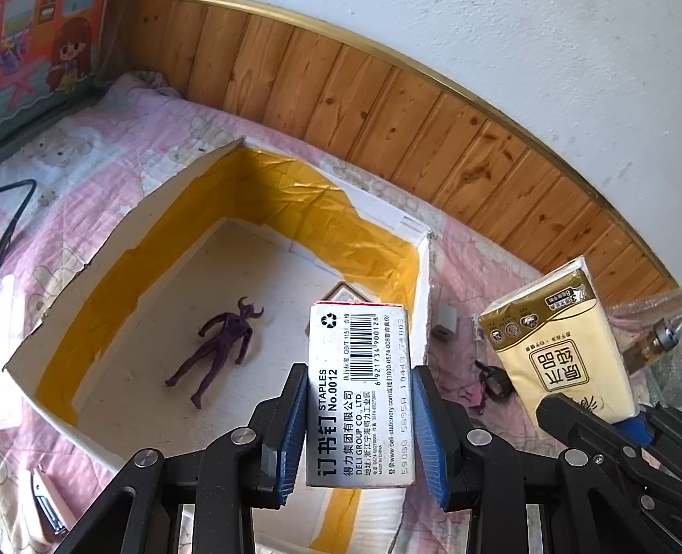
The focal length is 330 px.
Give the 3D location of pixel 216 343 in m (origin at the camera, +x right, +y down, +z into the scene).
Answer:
(-0.111, 0.058, 0.279)

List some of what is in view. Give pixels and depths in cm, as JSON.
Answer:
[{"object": "open carton", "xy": [425, 276], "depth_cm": 27.7}]

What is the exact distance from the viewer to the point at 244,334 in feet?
0.98

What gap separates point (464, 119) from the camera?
0.50 m

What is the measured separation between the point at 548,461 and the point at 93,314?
0.875 ft

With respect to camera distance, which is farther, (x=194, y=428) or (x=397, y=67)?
(x=397, y=67)

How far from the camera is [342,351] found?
0.381ft

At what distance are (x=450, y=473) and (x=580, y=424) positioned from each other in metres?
0.08

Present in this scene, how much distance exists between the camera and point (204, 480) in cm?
6.0

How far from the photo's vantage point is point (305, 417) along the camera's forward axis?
10.4 centimetres

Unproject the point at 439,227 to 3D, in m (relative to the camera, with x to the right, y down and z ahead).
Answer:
(0.177, -0.091, 0.579)

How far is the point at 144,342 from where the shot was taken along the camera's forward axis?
0.850 ft

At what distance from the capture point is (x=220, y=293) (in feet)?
1.07

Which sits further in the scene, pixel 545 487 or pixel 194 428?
pixel 194 428

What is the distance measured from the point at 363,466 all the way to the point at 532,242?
2.212 ft

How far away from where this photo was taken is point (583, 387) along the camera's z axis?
0.345 feet

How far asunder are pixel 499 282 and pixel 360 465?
0.53m

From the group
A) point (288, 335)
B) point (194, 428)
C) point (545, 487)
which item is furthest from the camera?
point (288, 335)
